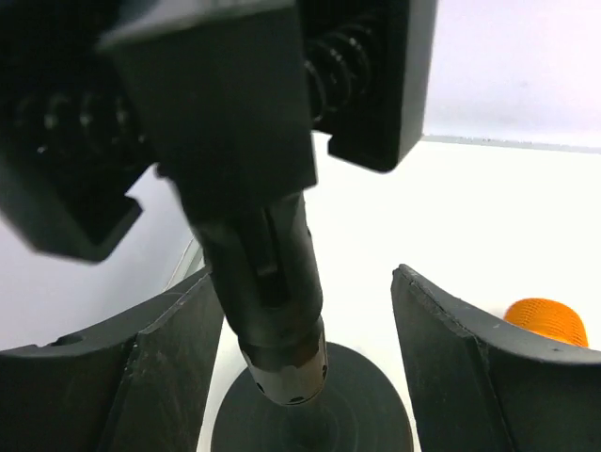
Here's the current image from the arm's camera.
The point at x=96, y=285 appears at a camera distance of 248 millimetres.
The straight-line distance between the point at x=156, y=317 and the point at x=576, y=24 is 403 millimetres.
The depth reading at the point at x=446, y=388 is 90 millimetres.
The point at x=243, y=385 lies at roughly 218 millimetres from the camera.
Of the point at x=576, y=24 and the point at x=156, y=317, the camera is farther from the point at x=576, y=24.
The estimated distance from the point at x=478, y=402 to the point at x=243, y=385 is 172 millimetres.
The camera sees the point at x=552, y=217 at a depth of 303 millimetres.
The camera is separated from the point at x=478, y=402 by 73 millimetres.
